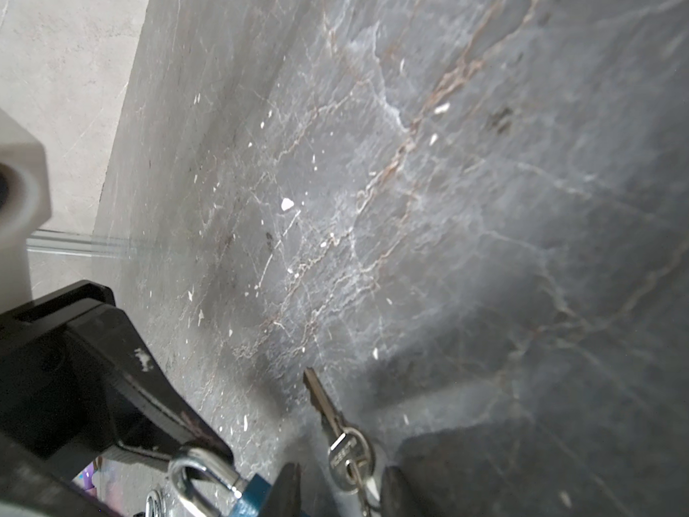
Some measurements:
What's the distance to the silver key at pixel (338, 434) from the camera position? Close to 5 inches.
